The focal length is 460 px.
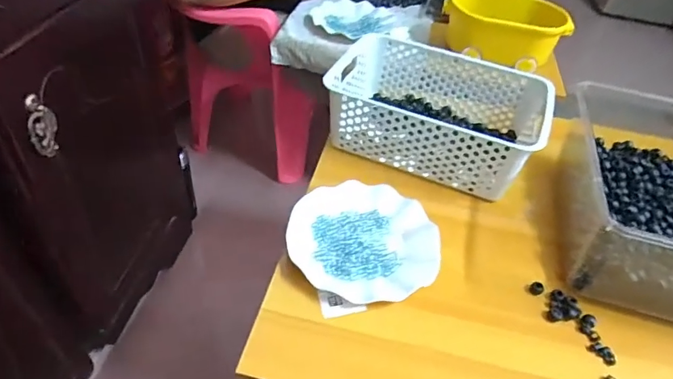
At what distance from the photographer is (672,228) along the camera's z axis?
0.61 m

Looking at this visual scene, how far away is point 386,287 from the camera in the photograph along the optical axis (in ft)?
1.67

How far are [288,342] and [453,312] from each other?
0.20 metres

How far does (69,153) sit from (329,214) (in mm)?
371

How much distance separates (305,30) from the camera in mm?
965

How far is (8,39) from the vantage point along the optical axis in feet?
1.68

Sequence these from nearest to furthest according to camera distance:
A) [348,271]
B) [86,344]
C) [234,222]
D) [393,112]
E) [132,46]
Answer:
[348,271] < [393,112] < [132,46] < [86,344] < [234,222]

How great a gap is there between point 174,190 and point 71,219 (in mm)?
333

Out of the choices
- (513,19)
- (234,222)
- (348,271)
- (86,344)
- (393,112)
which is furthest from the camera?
(234,222)

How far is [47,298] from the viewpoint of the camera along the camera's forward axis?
67.9 cm

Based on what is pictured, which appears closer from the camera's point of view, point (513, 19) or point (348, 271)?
point (348, 271)

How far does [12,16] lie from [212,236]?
0.78 metres

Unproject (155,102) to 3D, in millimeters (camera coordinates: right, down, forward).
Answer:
(-339, -163, 855)

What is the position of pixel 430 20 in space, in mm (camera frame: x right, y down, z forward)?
(221, -396, 1068)

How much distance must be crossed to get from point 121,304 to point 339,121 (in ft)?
1.88

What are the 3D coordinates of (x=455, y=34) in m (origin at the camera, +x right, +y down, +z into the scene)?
(0.246, -0.321, 0.946)

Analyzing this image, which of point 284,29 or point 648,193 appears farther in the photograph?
point 284,29

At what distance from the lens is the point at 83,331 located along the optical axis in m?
0.80

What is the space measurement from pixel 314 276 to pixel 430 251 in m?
0.14

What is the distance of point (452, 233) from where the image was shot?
60.8 cm

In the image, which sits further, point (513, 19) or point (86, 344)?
point (513, 19)

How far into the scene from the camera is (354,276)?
529mm

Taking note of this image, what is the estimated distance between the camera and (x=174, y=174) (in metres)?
0.98
